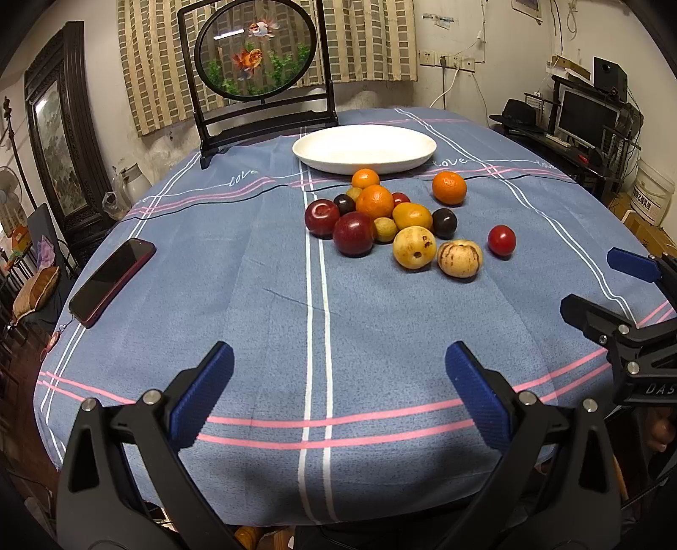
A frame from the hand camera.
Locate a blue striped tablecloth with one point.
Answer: column 254, row 338
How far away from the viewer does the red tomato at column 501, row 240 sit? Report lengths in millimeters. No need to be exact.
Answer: roughly 216 millimetres
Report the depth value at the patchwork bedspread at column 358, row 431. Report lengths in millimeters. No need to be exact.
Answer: can't see any patchwork bedspread
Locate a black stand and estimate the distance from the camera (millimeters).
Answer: column 258, row 54, 444 millimetres
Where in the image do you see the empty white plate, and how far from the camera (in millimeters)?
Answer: column 363, row 148, 466 millimetres
